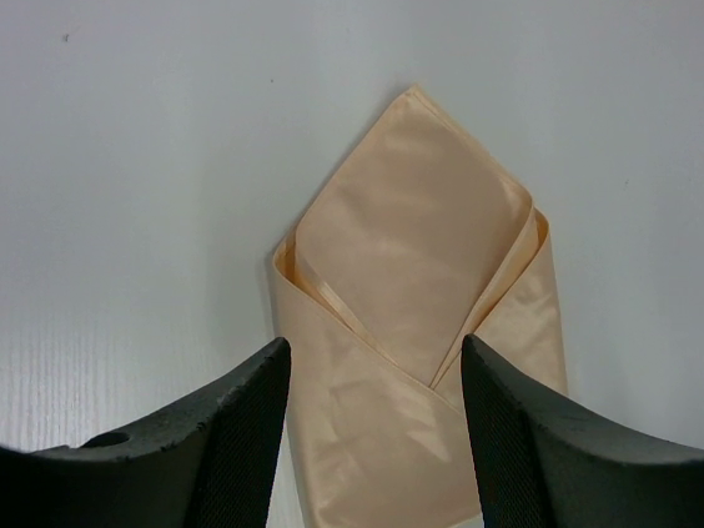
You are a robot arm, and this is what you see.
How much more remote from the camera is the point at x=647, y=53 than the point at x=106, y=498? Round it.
0.46 m
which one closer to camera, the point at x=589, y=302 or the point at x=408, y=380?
the point at x=408, y=380
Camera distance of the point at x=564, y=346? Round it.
0.43 m
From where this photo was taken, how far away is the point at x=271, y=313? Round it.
0.33 m
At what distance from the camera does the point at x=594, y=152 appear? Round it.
0.47 m
